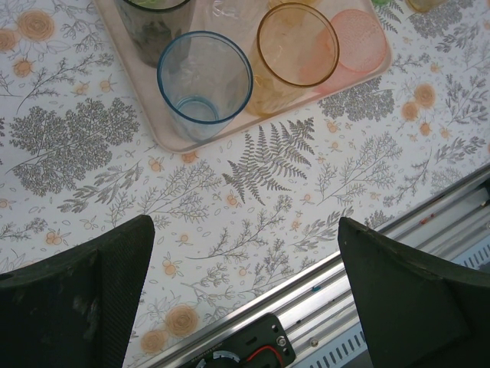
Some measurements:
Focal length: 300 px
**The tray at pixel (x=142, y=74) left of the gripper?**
Yes.

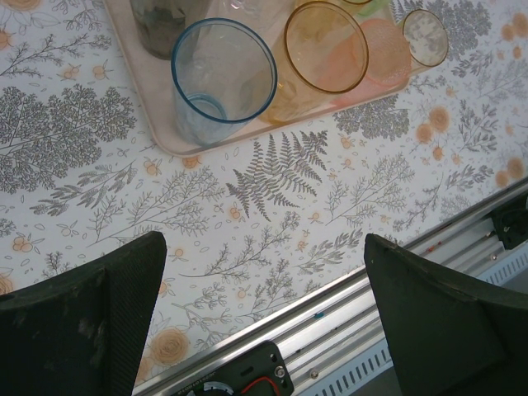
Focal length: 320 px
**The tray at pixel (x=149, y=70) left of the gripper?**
Yes.

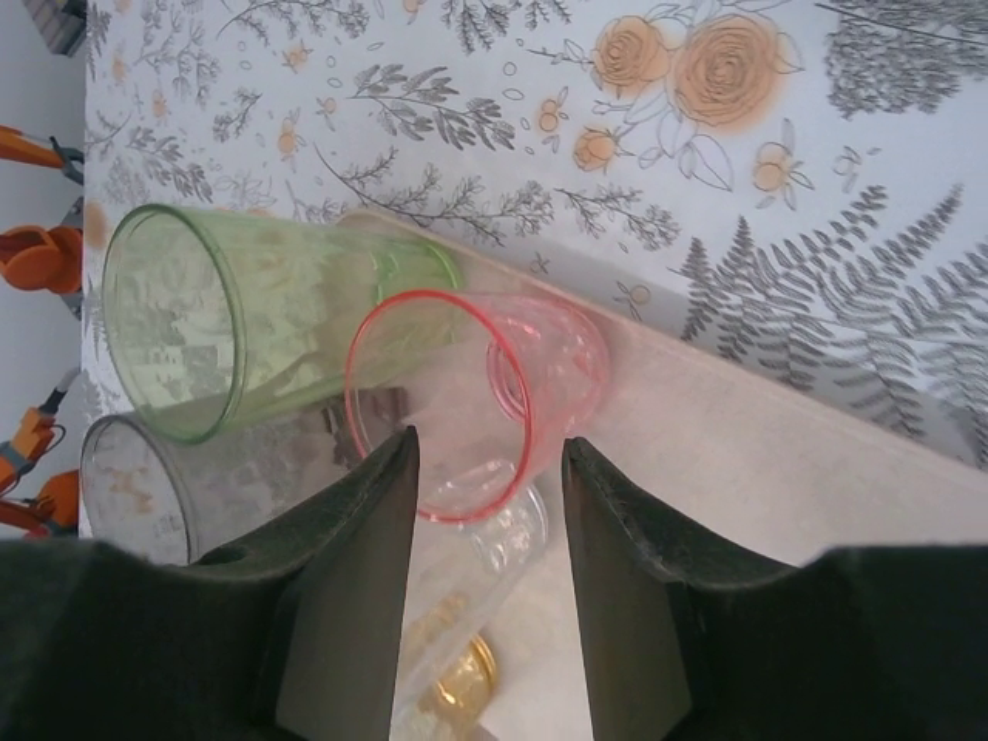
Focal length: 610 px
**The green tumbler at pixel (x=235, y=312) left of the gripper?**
Yes.

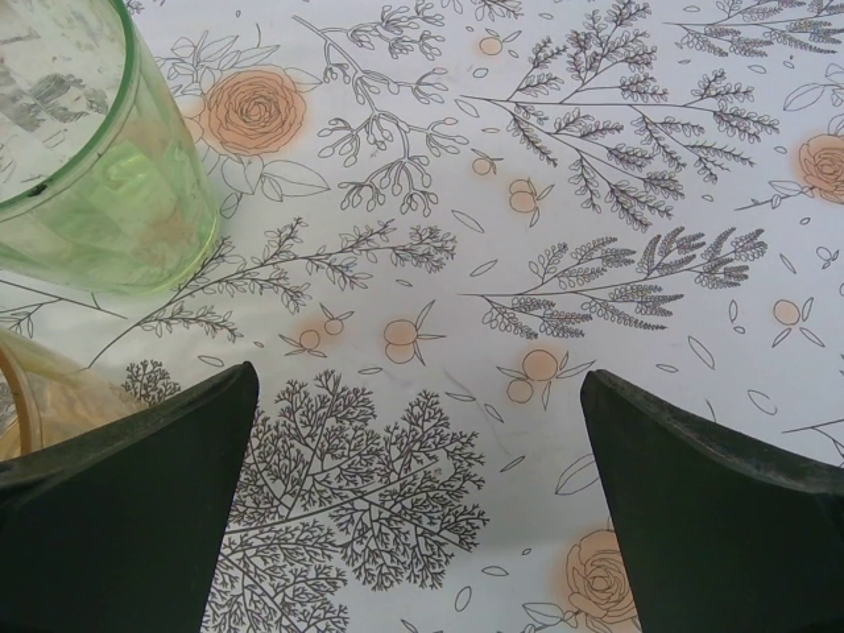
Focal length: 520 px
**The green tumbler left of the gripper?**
Yes.

